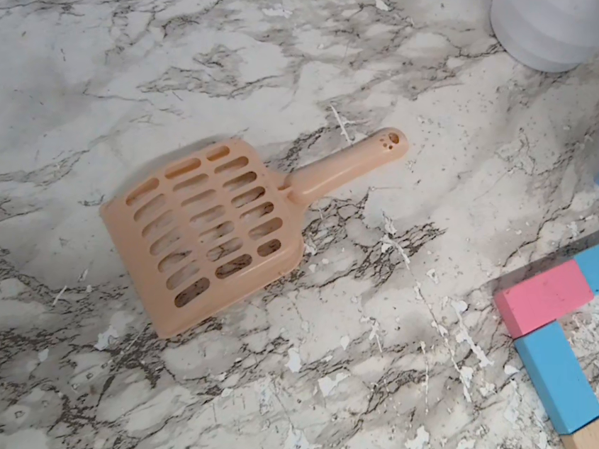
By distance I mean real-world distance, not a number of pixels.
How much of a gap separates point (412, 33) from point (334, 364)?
9.85 inches

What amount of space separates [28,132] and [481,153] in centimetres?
29.8

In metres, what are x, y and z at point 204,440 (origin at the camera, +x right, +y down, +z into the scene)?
(-0.048, 0.108, 0.268)

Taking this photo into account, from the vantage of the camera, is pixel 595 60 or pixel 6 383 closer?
pixel 6 383

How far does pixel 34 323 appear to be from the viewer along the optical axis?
0.288 meters

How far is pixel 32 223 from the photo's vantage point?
0.308 metres

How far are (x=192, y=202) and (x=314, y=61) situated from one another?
0.469ft

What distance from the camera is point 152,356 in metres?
0.283

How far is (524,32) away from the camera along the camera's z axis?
0.344 m

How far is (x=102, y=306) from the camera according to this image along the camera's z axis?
29.2 cm

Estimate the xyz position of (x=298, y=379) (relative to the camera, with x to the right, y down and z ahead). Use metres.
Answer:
(0.002, 0.084, 0.279)

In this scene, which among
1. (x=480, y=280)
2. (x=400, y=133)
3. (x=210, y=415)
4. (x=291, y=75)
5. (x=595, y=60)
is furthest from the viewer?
(x=595, y=60)

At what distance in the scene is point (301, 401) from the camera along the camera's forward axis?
0.275m

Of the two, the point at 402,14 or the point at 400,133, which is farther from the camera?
the point at 402,14

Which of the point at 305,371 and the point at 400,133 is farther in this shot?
the point at 400,133

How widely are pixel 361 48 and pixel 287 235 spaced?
16.3 cm

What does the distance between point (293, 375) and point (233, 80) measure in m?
0.195

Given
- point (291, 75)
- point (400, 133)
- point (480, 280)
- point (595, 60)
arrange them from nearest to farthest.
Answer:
point (480, 280) → point (400, 133) → point (291, 75) → point (595, 60)

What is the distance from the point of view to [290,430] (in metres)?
0.269

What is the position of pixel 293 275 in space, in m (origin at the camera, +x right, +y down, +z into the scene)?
(-0.001, 0.030, 0.301)

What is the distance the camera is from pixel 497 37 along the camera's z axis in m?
0.375

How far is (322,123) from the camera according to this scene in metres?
0.341

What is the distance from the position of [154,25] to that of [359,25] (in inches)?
5.84
